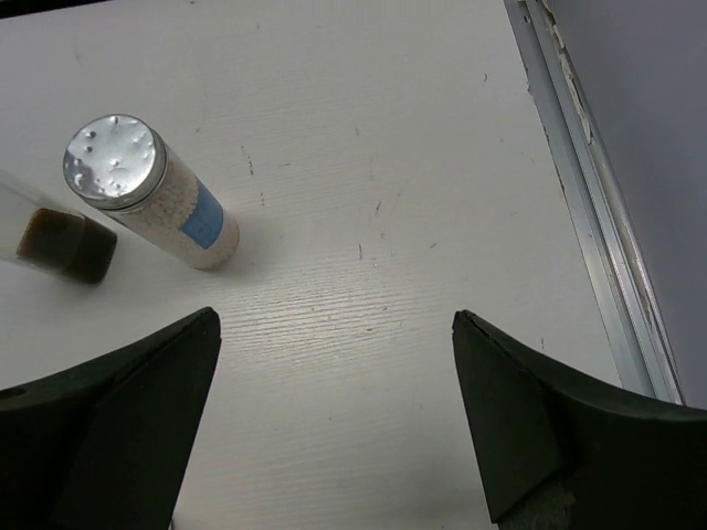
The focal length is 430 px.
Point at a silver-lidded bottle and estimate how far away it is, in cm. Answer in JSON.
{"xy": [122, 168], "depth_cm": 24.6}
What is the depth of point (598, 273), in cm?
37.5
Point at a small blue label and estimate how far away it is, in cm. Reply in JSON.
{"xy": [202, 226], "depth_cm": 31.8}
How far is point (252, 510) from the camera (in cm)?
33.3
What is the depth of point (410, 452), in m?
0.34
